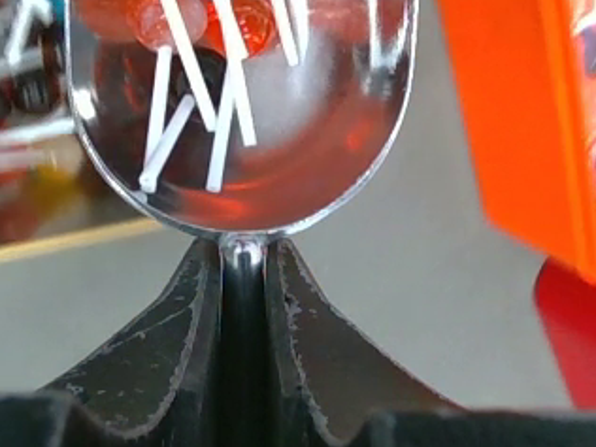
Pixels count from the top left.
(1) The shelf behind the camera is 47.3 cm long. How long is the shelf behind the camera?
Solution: 47.3 cm
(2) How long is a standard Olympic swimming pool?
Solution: An Olympic swimming pool is 50 metres long.
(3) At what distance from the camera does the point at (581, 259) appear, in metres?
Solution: 0.280
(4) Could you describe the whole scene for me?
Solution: A dark gripper reaches over a grey surface with a shiny metal scoop holding several white-stemmed lollipops, some of them red. To the left is part of a container with more white sticks and colourful items. On the right are a bright orange object and a red one, both partly out of view.
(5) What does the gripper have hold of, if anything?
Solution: The handle of a metal scoop
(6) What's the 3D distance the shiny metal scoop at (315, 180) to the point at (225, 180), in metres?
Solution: 0.017
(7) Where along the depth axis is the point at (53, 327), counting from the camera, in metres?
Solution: 0.238
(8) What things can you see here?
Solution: There is a shiny metal scoop with lollipops in it, a pair of dark gripper fingers, a bin of colourful items on the left, and orange and red objects on the right.
